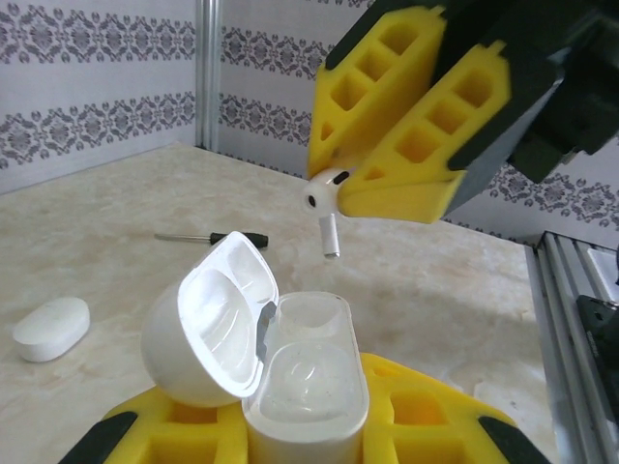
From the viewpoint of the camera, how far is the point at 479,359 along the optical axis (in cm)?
37.6

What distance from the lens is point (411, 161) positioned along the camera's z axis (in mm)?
123

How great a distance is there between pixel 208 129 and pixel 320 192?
0.80 meters

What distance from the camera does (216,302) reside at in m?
0.07

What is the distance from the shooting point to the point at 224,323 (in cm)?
7.0

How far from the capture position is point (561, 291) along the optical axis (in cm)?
51.7

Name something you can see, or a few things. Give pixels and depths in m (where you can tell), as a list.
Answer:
- screwdriver (213, 237)
- white charging case (305, 387): 0.067 m

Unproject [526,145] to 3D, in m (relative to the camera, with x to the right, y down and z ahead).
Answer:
(0.089, -0.036, 0.150)

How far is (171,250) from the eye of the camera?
468mm

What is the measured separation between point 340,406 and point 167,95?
0.81m

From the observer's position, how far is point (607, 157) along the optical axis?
0.60 meters

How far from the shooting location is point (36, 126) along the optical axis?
0.55 meters

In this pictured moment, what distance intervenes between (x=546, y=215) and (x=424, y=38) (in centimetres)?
67.2

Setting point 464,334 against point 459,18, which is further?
point 464,334

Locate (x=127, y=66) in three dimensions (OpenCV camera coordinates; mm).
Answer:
(-305, -294, 655)

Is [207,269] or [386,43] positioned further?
[386,43]

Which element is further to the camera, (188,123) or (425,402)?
(188,123)

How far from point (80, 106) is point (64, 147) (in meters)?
0.07
